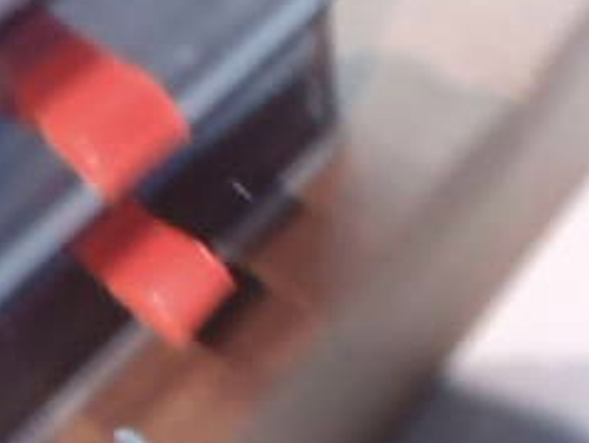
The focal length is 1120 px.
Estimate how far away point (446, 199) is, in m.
0.235
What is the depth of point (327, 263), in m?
0.222
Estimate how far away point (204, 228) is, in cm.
21.6
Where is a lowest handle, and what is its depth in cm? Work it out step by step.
Pixel: (157, 270)
Edges: (125, 305), (184, 235)
Apparent size = sqrt((184 - 125)^2 + (305 - 235)^2) = 92 px
Real size: about 1.6 cm
Depth = focal length * real size / apparent size = 1120 * 1.6 / 92 = 19.5 cm
